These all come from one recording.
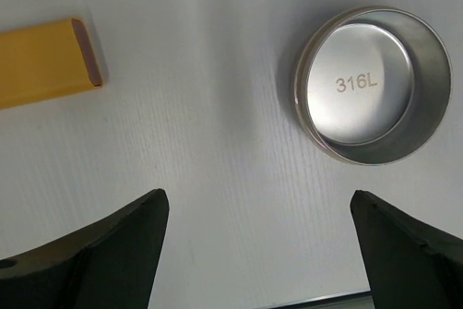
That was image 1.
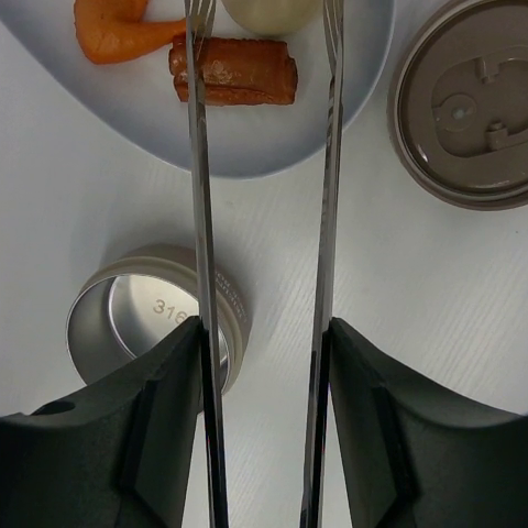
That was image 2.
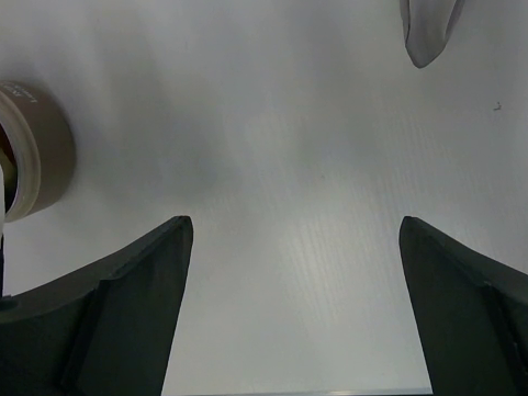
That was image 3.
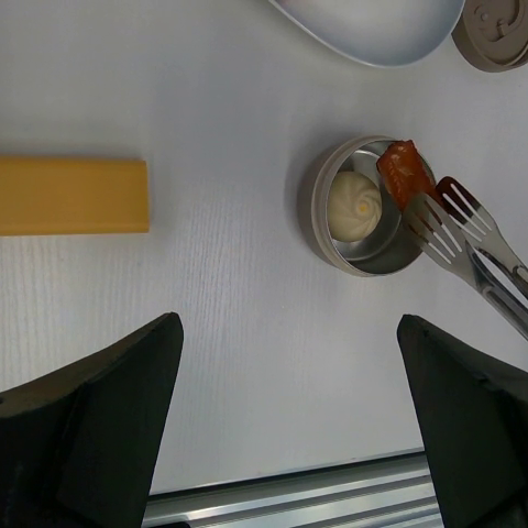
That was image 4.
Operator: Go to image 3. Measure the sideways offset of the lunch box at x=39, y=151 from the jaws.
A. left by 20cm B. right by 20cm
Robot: A
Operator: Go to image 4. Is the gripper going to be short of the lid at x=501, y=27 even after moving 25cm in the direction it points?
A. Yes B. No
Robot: A
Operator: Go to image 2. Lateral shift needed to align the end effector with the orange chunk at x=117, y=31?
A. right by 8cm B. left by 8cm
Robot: B
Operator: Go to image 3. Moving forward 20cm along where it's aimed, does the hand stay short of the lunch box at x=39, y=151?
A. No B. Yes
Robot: A
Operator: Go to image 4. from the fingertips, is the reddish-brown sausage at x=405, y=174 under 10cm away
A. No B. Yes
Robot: A
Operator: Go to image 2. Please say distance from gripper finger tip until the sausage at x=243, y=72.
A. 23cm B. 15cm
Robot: B
